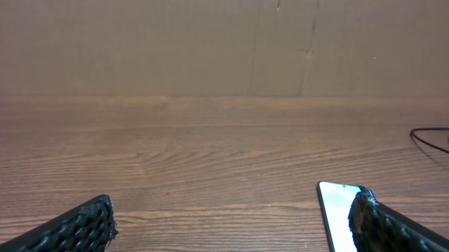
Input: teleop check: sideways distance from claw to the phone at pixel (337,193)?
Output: 16.1 cm to the right
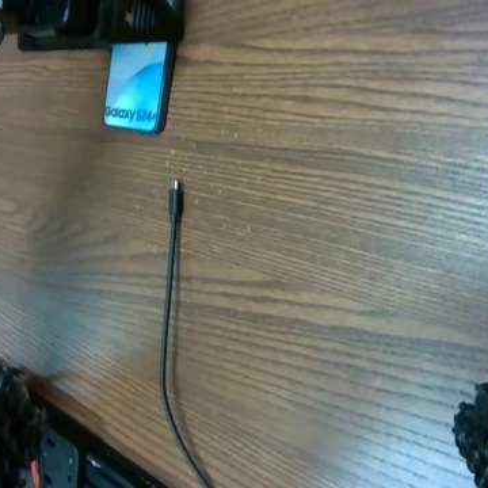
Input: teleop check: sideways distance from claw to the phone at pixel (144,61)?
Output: 9.8 cm to the left
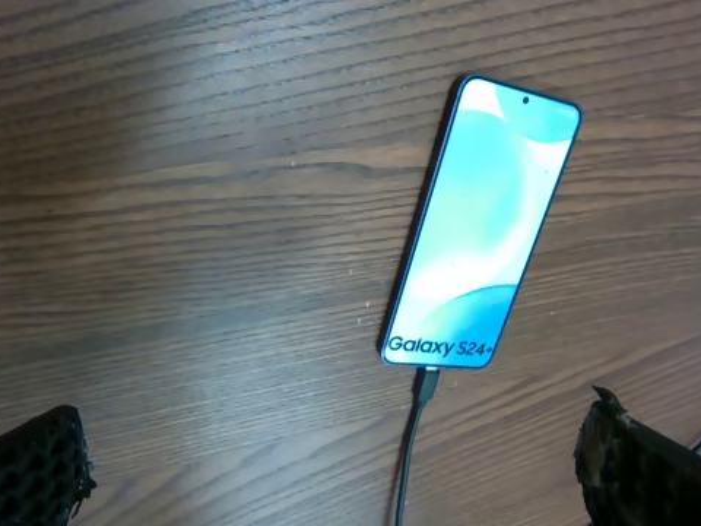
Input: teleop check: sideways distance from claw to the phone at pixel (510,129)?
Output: 9.7 cm to the right
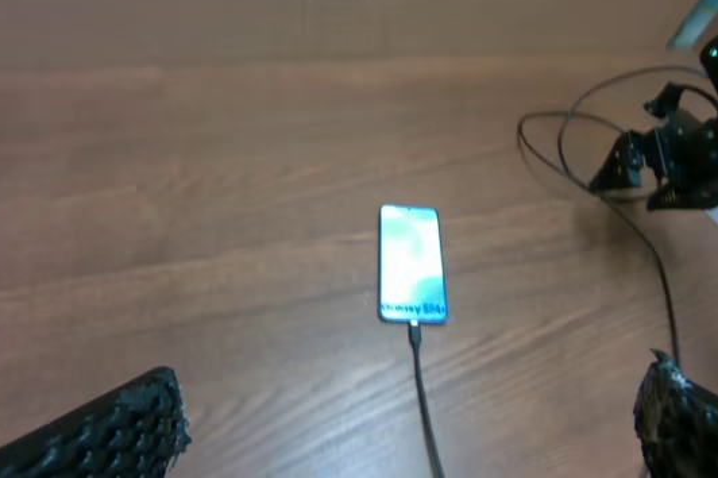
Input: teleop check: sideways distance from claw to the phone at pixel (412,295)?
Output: 1.8 cm to the right
